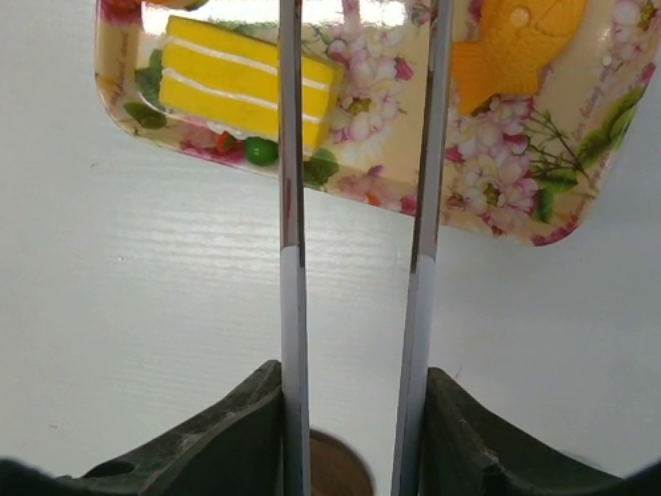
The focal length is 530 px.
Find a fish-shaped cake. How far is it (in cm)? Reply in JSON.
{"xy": [527, 24], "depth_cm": 18.8}
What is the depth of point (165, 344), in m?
0.280
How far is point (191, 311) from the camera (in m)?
0.271
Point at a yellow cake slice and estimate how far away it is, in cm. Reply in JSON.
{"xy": [221, 78], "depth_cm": 19.5}
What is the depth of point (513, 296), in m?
0.252
